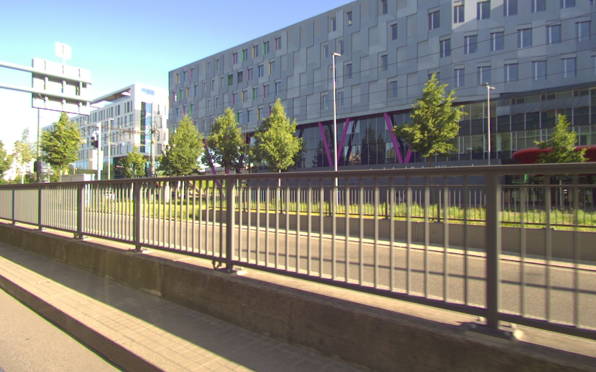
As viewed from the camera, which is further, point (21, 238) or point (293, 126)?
point (293, 126)

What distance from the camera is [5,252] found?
7.74 metres

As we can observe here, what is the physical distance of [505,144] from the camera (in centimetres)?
4693

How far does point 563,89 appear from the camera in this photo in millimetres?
38836

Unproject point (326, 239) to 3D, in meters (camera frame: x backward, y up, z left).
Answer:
(-11.16, -1.55, -0.83)

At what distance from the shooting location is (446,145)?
35107mm

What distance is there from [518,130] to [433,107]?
1208cm

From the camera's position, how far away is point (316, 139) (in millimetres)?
59328

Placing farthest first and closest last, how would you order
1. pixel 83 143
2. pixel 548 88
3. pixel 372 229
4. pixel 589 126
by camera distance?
pixel 548 88 → pixel 589 126 → pixel 83 143 → pixel 372 229

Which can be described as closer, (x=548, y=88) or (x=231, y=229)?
(x=231, y=229)

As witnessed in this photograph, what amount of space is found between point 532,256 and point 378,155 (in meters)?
44.1

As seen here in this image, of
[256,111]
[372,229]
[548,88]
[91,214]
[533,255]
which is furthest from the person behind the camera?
[256,111]

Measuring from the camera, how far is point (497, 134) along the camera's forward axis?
43.0 meters

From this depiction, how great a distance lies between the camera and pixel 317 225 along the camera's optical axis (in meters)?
12.6

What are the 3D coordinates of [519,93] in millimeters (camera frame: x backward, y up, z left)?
(-42008, 9942, -24327)

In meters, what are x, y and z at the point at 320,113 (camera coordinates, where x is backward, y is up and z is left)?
(-56.50, 10.79, -3.32)

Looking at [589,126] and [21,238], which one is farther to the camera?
[589,126]

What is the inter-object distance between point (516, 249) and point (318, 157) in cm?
5048

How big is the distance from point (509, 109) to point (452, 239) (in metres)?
38.4

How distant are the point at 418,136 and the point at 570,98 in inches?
684

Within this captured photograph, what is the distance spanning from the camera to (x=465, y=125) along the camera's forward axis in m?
44.8

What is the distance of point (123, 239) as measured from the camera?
11.2 meters

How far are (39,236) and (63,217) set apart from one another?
3.51 feet
